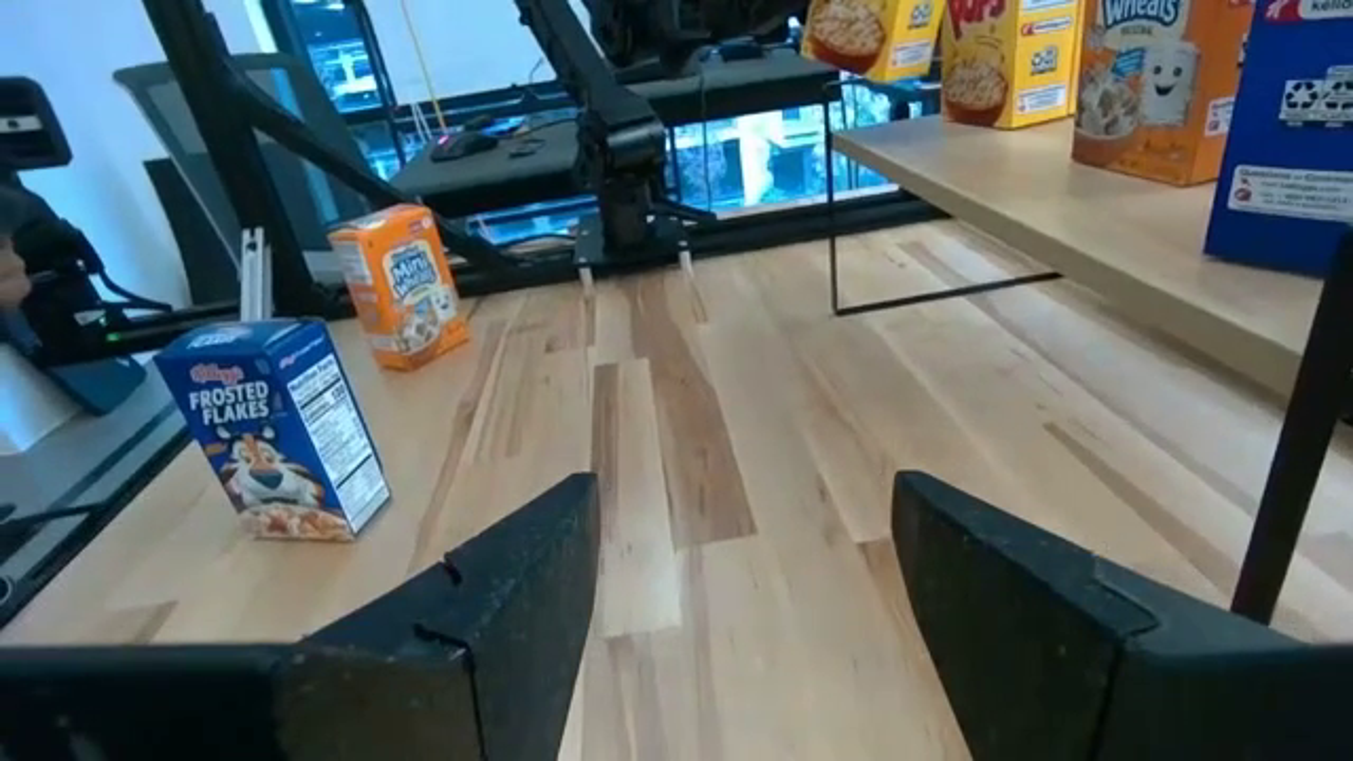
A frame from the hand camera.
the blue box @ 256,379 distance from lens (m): 0.344
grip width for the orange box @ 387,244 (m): 0.082
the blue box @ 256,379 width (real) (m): 0.085
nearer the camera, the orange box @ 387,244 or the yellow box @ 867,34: yellow box
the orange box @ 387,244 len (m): 0.130
